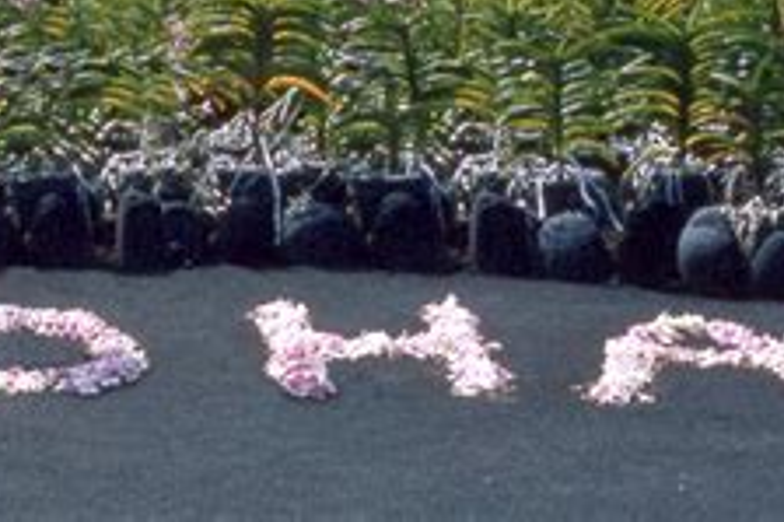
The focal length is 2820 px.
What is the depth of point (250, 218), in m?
7.469
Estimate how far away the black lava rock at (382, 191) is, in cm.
754.7
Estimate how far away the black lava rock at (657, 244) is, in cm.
741.4
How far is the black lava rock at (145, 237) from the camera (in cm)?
739.8
